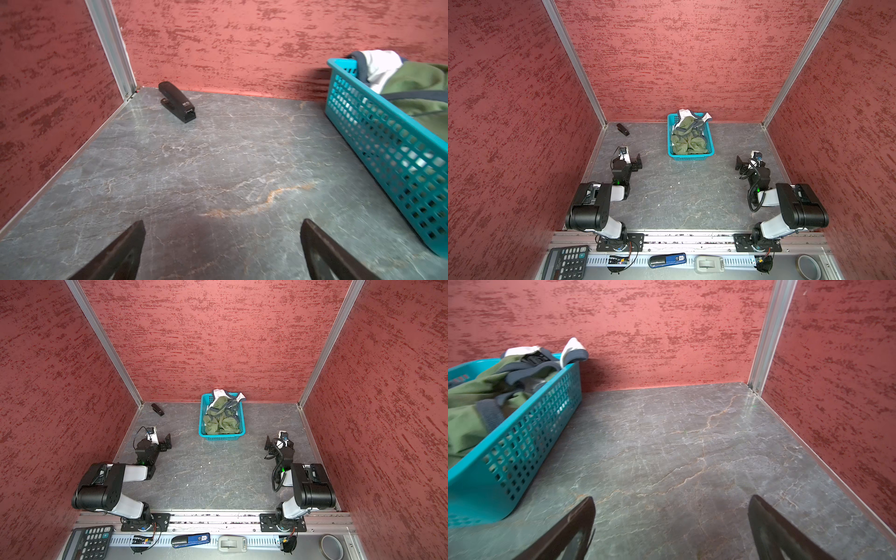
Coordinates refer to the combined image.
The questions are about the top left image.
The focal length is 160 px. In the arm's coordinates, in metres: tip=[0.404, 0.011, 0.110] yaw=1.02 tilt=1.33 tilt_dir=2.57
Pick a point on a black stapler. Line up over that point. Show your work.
Black stapler: at (176, 101)
Spot straight below the gripper: (215, 272)
Error right in the picture ≈ -0.084 m
Error up in the picture ≈ 0.253 m
Picture right, in the arm's axes = (cos(yaw), sin(yaw)) = (cos(1.02), sin(1.02)) = (0.523, 0.852)
Picture up, in the arm's axes = (-sin(yaw), cos(yaw)) = (-0.852, 0.523)
Move = error right * picture right + error up * picture up = -0.084 * (0.523, 0.852) + 0.253 * (-0.852, 0.523) = (-0.259, 0.061) m
New position = tip + move = (0.404, 0.011) + (-0.259, 0.061) = (0.145, 0.072) m
Length of the move = sqrt((-0.259)^2 + 0.061^2) = 0.266 m
Lined up to begin with (within 0.02 m)? 0.266 >= 0.02, so no
